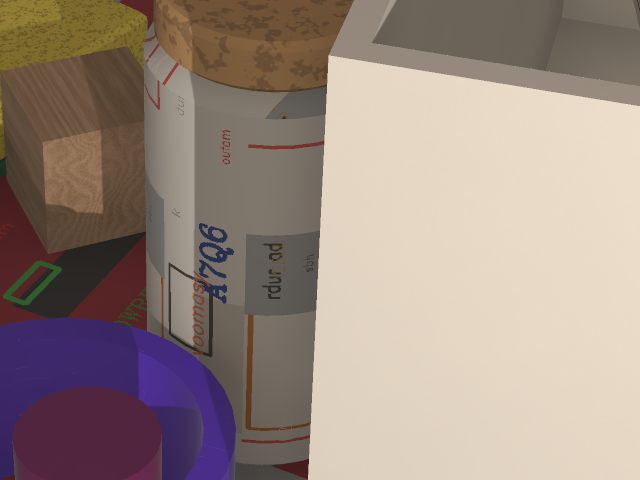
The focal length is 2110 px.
Find the distance between the spot at pixel column 267, row 57 and the camera.
(a) 44.4 in
(b) 95.8 in
(c) 20.6 in
(c) 20.6 in
Is the spot at pixel column 102, row 383 nearer the camera than the spot at pixel column 403, row 77 is?
(a) Yes
(b) No
(b) No
From where this photo was taken, how far away is the cube near column 77, row 147?
(a) 26.3 in
(b) 18.3 in
(a) 26.3 in
Depth check: is the spot at pixel column 343, row 176 in front of the spot at pixel column 213, row 353 from the camera's point of view?
(a) No
(b) Yes
(b) Yes
The spot at pixel column 90, row 165 and the spot at pixel column 397, row 119: which of them is farther from the lens?
(a) the spot at pixel column 397, row 119
(b) the spot at pixel column 90, row 165
(b) the spot at pixel column 90, row 165
